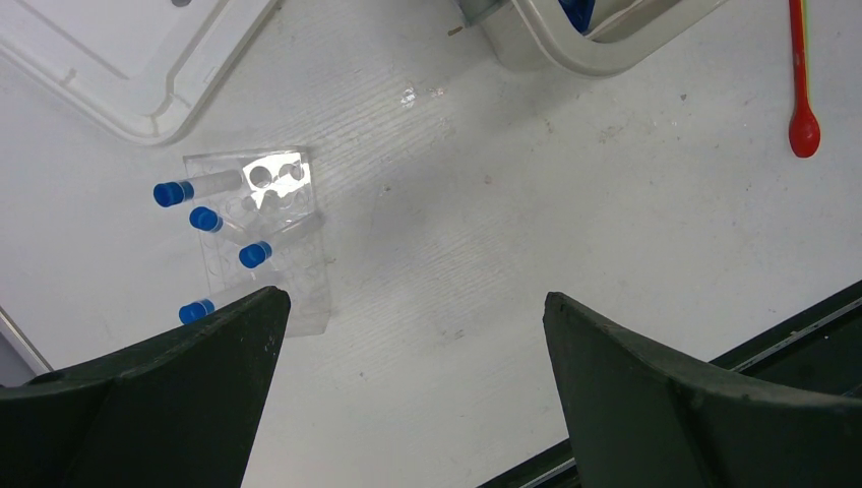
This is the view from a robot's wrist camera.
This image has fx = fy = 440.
How far are you from the white lid seen at (132,61)? Measure from the fingertips. [cm] Tell me briefly. Answer: Something like 28.6 centimetres.
